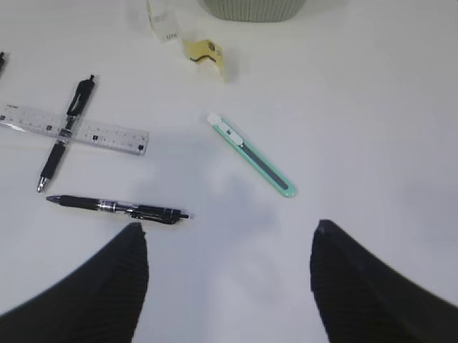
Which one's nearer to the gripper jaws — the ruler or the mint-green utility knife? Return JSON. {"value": "mint-green utility knife"}
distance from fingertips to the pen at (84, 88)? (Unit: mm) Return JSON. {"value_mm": 346}
